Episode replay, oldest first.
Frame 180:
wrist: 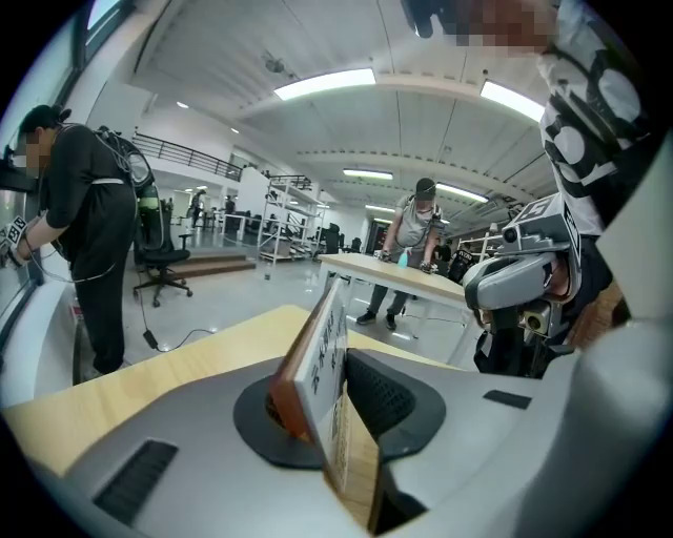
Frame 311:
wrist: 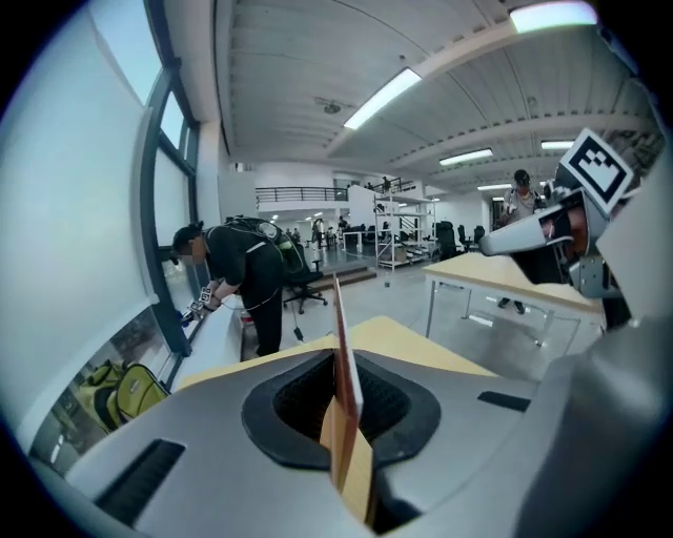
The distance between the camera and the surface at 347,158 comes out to 311 cm.
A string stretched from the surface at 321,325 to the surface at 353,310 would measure 50 cm.
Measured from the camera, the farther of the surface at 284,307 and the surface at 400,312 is the surface at 284,307.
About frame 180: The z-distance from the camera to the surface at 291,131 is 245 cm.
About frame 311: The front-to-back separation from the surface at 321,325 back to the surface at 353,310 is 28 cm.
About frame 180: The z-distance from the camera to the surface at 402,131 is 194 cm.
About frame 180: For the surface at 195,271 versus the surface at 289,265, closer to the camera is the surface at 195,271.
